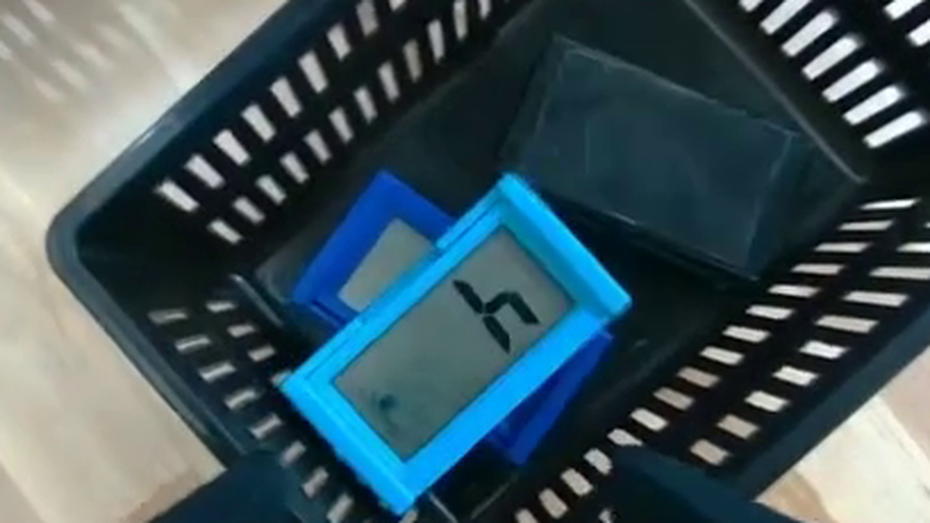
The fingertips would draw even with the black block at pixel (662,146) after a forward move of 6.9 cm.
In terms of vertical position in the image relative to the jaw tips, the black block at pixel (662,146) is further up.
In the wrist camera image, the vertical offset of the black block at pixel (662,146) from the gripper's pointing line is 4.2 cm up.
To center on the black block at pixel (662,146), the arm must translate right.
